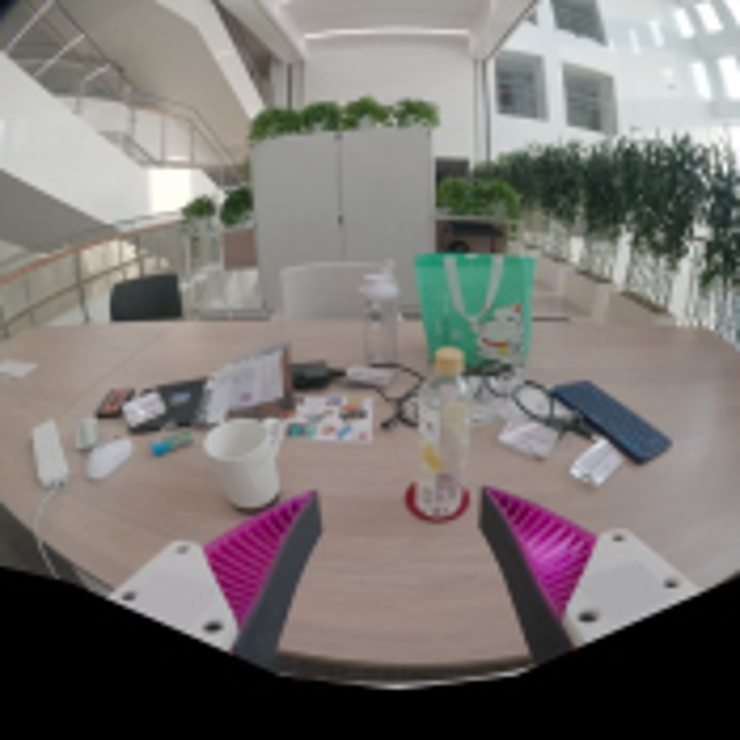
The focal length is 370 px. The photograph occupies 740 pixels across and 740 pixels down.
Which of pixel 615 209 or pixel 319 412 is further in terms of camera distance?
pixel 615 209

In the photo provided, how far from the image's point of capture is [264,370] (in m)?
0.784

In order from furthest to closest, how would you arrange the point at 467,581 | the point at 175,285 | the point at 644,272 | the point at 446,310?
1. the point at 644,272
2. the point at 175,285
3. the point at 446,310
4. the point at 467,581

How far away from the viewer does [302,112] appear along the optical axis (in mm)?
2624

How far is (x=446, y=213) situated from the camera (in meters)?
2.887

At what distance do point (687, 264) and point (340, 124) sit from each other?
3.175 m

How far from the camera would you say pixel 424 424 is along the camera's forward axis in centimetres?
40.1

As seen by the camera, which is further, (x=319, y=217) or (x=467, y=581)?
(x=319, y=217)

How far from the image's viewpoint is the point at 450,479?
42.3 centimetres

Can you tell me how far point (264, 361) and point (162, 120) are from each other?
559.8 cm

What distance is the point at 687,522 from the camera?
1.121 feet

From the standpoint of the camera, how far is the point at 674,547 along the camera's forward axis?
12.37 inches

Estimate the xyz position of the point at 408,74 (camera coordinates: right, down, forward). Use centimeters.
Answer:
(66.1, -612.7, 581.3)

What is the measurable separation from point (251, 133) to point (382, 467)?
10.598 feet

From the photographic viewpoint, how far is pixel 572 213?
3.499 meters

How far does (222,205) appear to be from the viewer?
3.052 m

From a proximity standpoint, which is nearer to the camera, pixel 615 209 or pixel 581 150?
pixel 615 209

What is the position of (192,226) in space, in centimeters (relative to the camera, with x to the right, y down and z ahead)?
(-172.5, -134.2, 305.4)

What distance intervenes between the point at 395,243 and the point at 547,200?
2470mm

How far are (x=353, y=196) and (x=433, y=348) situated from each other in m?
2.417

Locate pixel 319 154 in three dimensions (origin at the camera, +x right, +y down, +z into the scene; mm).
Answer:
(-451, -1773, 2677)

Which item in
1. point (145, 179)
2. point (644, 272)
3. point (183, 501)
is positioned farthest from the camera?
point (145, 179)

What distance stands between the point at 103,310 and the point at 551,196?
225.30 inches
